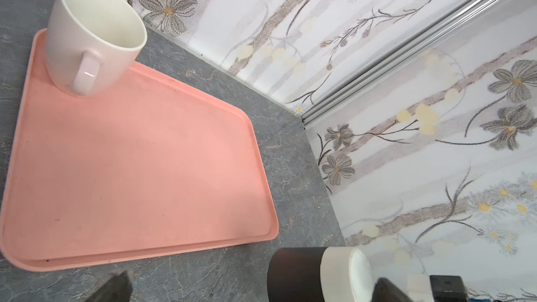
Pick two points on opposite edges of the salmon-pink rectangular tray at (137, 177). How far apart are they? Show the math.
Actual size ≈ 38.0 cm
Opposite edges: (13, 145), (270, 193)
Apparent size = √((270 − 13)² + (193 − 145)²) = 261 px
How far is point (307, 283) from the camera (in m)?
0.253
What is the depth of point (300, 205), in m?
0.584
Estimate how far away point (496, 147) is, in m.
0.584
